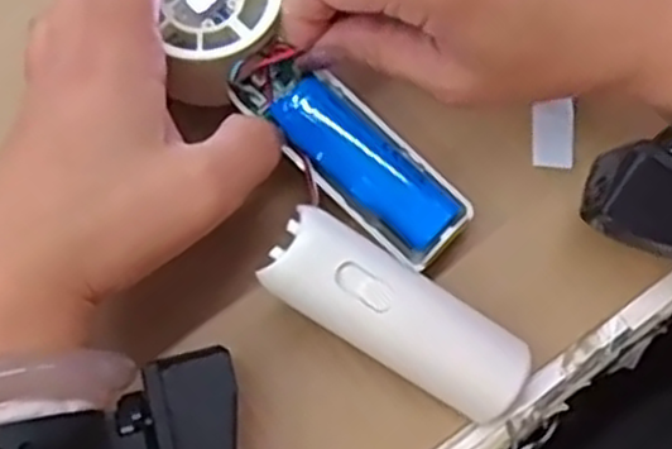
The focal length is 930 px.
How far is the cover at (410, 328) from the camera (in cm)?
30.9
